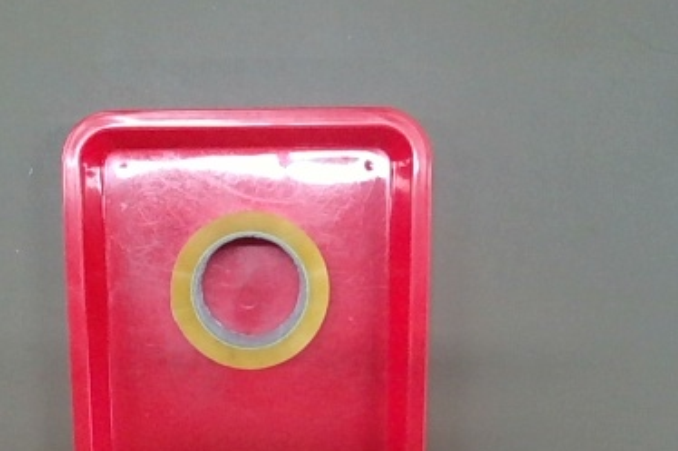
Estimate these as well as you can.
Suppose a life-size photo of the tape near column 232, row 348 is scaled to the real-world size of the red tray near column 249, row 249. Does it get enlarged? Yes
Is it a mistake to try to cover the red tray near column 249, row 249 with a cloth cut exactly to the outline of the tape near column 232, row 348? Yes
